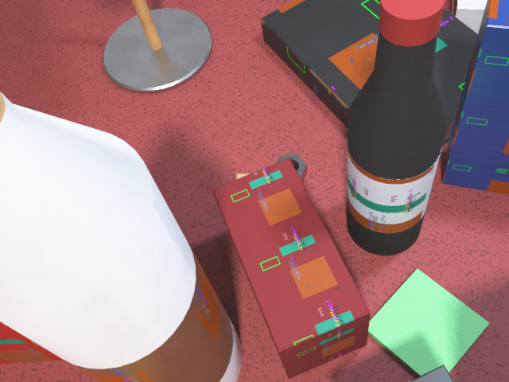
The bottle at (396, 130) is at a depth of 31.9 centimetres.
Measured from the camera, the spot at pixel (36, 353) is 42.2 centimetres away.
Relative to the camera, the box at (293, 268) sits at a depth of 37.2 centimetres.
Of the tile at (425, 325) and the spot at pixel (77, 28), the more distant from the viewpoint is the spot at pixel (77, 28).
From the viewpoint of this photo, the spot at pixel (343, 250) is 45.5 centimetres away.
When the spot at pixel (437, 198) and the spot at pixel (401, 225) are compared by distance to the camera, the closer is the spot at pixel (401, 225).
